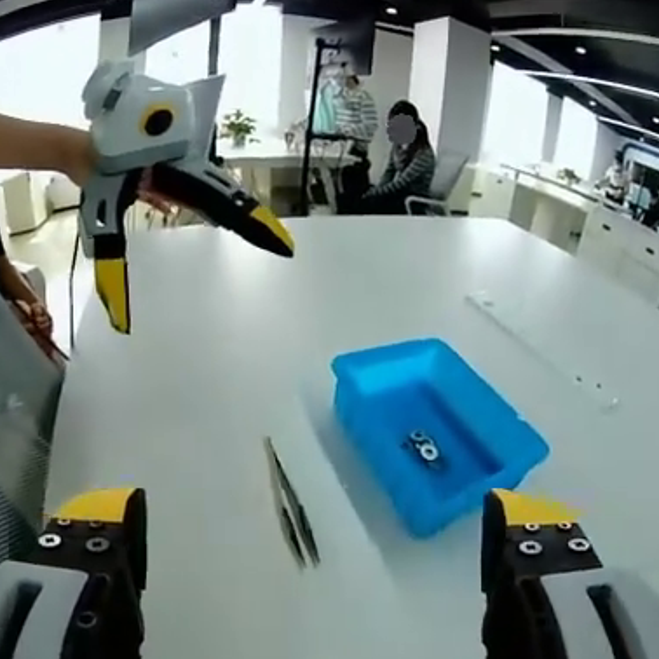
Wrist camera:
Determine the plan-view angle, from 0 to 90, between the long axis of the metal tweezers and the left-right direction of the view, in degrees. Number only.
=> 69
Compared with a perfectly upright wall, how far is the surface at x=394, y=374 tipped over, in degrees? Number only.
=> 9
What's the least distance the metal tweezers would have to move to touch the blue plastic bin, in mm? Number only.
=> 58
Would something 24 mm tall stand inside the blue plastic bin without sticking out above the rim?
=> Yes
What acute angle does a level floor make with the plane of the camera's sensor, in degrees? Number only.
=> 57
